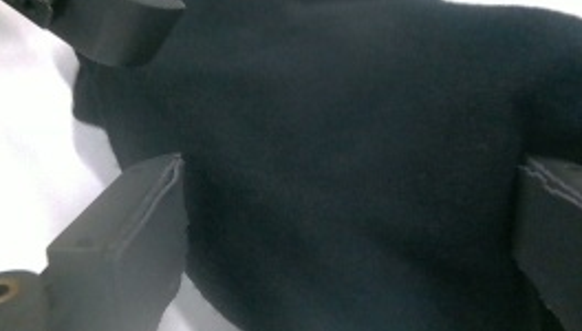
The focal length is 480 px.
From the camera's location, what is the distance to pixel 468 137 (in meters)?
0.088

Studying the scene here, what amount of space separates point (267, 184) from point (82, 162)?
0.076 meters

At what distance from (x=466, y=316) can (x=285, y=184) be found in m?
0.044

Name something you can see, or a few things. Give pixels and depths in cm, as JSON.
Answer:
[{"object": "cloth", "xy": [371, 162], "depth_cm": 9.5}]

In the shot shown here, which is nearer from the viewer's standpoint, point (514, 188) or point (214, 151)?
point (514, 188)

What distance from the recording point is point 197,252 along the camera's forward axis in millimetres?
112

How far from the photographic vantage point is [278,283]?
97mm

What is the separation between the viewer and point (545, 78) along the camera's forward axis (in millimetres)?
83

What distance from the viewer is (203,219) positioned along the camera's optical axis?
0.358 feet

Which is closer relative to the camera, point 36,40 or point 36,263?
point 36,263

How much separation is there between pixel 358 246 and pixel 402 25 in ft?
0.150

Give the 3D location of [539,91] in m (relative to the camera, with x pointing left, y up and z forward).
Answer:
(-0.045, 0.013, 0.084)

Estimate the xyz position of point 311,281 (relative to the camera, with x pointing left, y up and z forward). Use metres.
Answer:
(-0.004, -0.023, 0.094)

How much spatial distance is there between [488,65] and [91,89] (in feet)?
0.409

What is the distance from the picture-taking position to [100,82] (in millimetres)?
151

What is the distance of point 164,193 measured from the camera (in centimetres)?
8.6

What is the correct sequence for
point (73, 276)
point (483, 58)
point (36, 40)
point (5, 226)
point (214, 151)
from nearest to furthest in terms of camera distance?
1. point (73, 276)
2. point (483, 58)
3. point (214, 151)
4. point (5, 226)
5. point (36, 40)

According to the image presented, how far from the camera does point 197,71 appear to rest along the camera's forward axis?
0.121 meters
